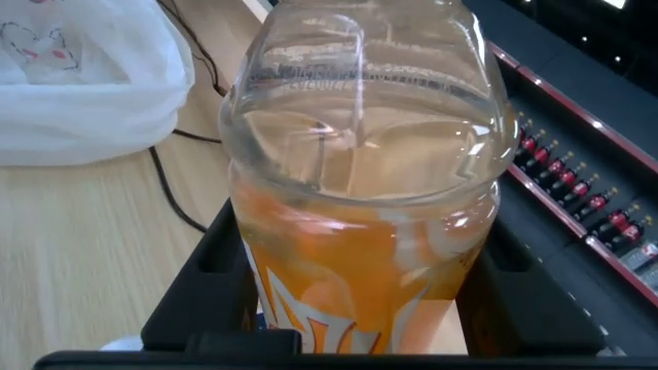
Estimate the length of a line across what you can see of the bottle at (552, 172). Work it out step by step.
Actual size ≈ 20.9 cm
Opposite edges: (540, 184), (572, 154)
Size in pixels = √((572 − 540)² + (184 − 154)²) = 44 px
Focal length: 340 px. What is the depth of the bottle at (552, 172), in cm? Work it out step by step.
Distance from the camera = focal length × actual size / size in pixels = 340 × 20.9 / 44 = 161.5 cm
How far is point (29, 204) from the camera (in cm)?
23.1
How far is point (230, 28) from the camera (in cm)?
70.8
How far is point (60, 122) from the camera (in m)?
0.247
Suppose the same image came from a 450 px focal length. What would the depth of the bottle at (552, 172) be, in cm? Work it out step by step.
Distance from the camera = focal length × actual size / size in pixels = 450 × 20.9 / 44 = 213.8 cm
